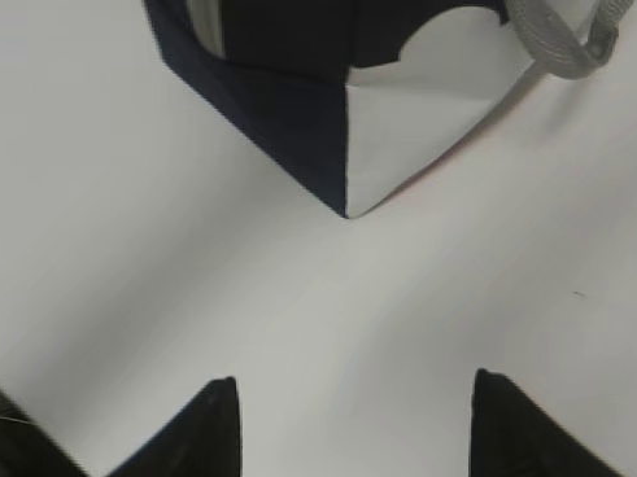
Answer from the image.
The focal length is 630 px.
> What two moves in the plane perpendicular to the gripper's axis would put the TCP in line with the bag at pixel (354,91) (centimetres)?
right 0.2 cm, up 4.1 cm
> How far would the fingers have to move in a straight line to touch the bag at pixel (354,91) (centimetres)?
around 15.6 cm
